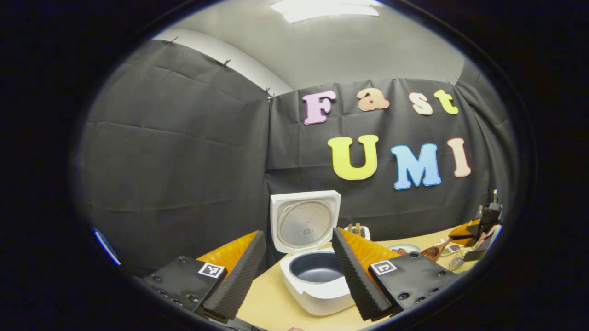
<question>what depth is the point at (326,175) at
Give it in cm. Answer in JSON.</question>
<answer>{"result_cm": 101.3}</answer>
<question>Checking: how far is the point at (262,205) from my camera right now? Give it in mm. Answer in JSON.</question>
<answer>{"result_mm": 1160}</answer>
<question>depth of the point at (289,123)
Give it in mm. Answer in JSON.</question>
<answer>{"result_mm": 1265}</answer>
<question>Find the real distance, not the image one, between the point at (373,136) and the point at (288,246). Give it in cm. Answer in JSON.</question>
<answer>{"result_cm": 90.4}</answer>
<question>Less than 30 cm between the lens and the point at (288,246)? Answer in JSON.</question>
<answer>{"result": false}</answer>
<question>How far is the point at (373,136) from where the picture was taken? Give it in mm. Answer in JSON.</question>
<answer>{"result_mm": 884}</answer>
